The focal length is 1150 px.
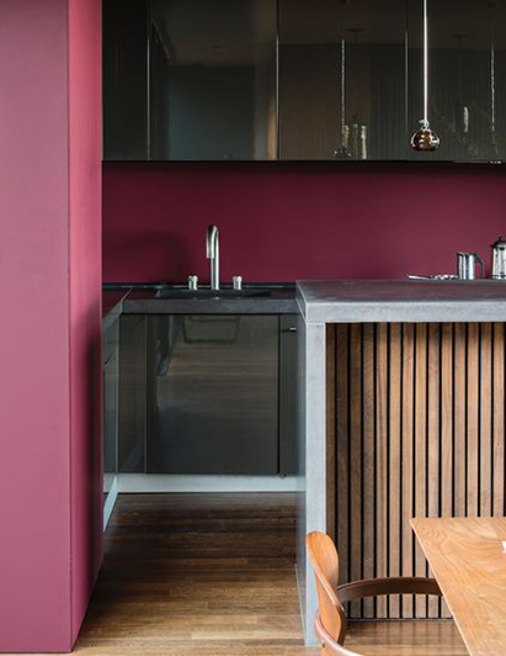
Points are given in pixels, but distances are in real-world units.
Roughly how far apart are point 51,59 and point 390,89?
2391 mm

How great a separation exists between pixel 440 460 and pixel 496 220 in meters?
2.49

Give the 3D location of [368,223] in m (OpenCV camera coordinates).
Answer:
(0.63, -0.57, 6.21)

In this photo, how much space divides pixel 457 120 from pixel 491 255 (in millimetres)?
868

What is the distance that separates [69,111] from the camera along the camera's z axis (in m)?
3.75

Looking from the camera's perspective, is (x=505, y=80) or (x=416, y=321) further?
(x=505, y=80)

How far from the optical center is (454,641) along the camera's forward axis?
12.6 ft

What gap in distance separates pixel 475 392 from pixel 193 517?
5.96ft

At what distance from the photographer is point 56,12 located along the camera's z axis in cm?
370

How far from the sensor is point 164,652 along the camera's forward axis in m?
3.77

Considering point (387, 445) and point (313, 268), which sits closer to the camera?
point (387, 445)

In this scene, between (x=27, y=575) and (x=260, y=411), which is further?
(x=260, y=411)

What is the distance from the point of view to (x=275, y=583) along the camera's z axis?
174 inches

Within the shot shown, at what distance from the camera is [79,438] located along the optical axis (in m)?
3.99

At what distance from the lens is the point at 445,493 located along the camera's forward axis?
4.04m

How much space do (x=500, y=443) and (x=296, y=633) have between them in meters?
0.96

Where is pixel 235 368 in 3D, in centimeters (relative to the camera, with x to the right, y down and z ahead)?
(-8, 19, 553)

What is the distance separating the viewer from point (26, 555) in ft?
12.6

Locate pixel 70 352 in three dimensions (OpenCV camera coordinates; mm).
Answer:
(-603, 78, 3811)

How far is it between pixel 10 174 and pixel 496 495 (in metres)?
2.00

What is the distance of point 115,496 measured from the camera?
5.61 m
